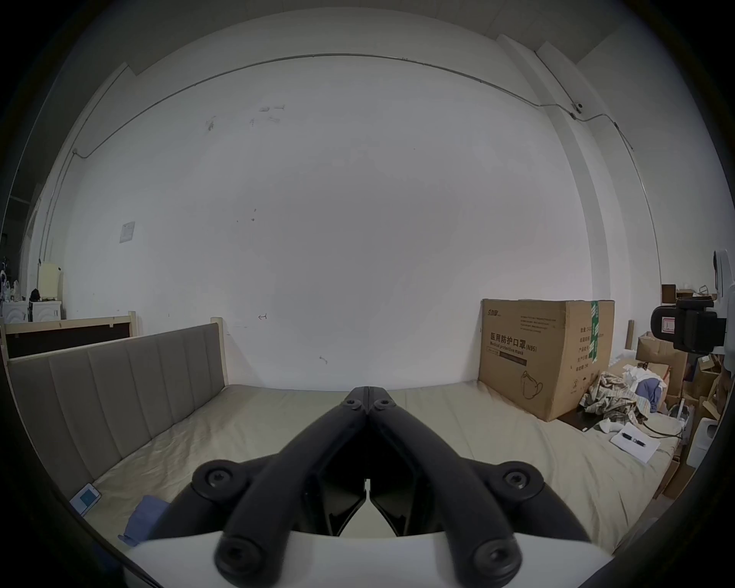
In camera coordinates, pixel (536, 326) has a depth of 29.4 inches.
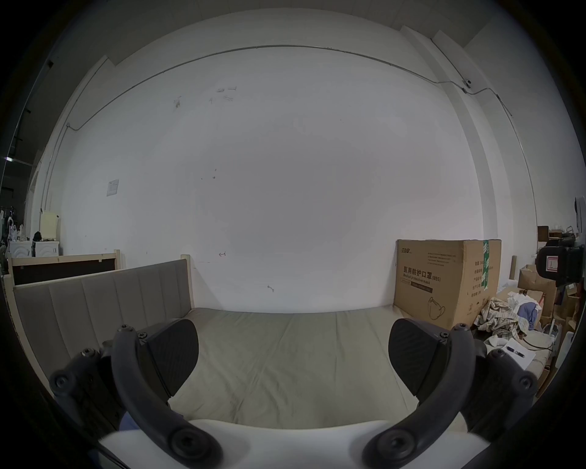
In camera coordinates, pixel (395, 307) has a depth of 41.8 inches.
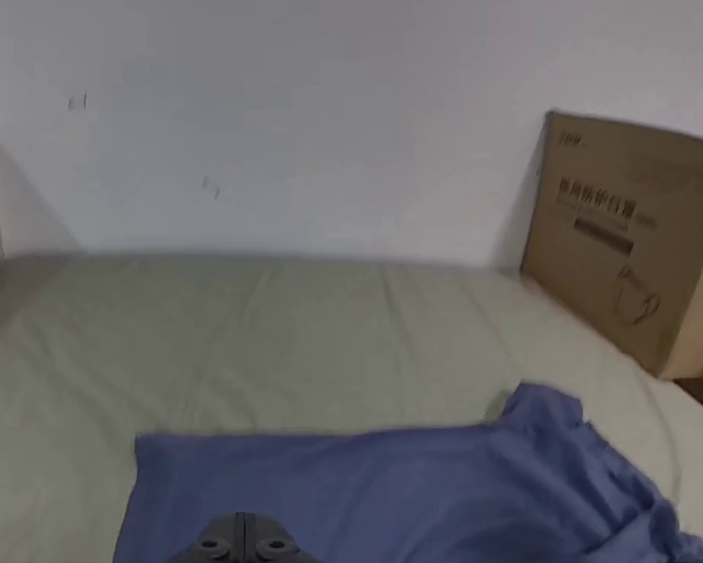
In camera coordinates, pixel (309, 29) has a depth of 36.9 inches.
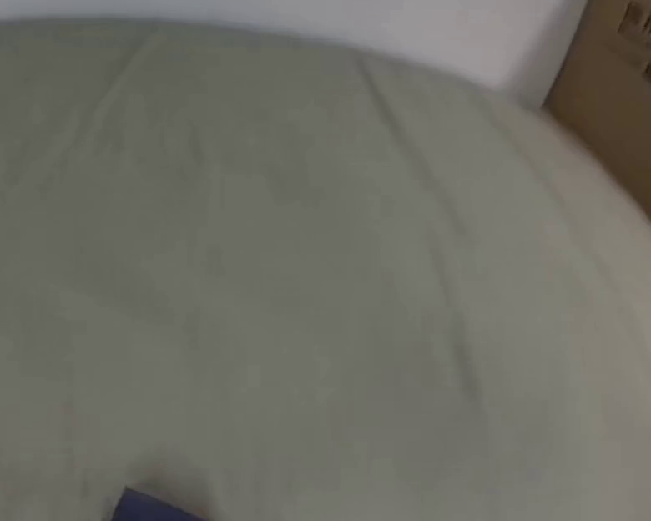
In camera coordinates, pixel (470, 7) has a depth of 30.8 inches.
